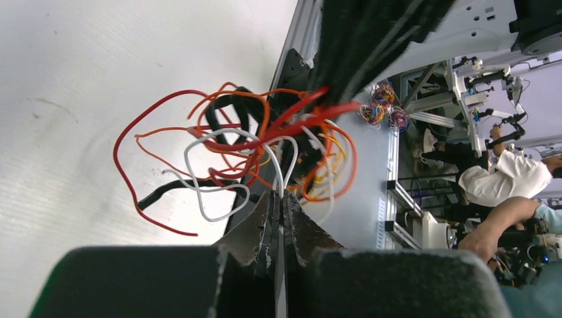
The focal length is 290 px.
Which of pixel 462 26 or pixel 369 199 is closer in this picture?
pixel 462 26

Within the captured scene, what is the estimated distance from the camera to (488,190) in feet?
8.163

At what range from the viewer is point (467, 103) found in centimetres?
263.6

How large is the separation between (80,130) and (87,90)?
0.136 ft

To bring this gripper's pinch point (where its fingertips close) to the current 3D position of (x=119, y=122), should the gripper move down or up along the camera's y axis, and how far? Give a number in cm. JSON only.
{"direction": "up", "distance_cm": 5.9}

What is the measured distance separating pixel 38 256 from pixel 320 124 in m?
0.255

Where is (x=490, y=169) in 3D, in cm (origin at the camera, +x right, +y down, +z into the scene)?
(183.6, 7.4, 254.4)

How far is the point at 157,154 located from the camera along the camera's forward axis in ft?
1.073

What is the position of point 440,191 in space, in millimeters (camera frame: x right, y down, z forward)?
(2018, 383, 3707)

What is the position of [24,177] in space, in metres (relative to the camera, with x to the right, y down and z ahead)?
(-0.217, 0.014, 0.236)

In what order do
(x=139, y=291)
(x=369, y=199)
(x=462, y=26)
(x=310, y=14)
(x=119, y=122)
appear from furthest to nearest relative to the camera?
(x=369, y=199) > (x=310, y=14) > (x=462, y=26) > (x=119, y=122) > (x=139, y=291)

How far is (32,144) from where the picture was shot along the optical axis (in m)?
0.243

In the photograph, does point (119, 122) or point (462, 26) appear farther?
point (462, 26)

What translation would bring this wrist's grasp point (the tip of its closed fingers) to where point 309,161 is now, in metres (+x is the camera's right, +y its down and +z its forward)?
(0.017, -0.018, 0.029)

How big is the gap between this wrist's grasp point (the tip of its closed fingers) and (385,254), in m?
0.117

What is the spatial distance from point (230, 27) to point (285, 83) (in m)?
0.133

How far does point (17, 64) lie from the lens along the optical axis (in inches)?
9.62

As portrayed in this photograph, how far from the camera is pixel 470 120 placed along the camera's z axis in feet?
8.570

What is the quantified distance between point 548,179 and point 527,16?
2.760 m

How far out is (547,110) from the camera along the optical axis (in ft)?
8.687

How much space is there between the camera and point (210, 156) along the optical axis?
1.256 feet

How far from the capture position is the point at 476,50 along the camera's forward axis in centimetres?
36.7

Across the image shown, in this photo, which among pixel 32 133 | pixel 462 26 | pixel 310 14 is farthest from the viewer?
pixel 310 14

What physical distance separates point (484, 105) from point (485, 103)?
0.030m

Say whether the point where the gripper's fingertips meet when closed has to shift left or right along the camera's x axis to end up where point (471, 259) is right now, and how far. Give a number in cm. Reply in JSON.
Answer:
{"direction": "right", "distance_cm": 2.3}

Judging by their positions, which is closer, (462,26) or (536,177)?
(462,26)

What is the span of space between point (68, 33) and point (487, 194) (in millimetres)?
3007
